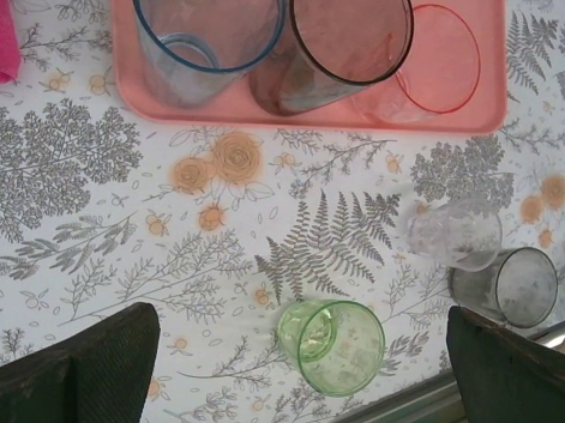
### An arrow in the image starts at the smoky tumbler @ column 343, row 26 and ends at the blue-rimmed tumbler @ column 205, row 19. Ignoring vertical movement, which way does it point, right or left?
left

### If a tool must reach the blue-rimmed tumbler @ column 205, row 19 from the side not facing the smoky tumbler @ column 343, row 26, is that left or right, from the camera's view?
left

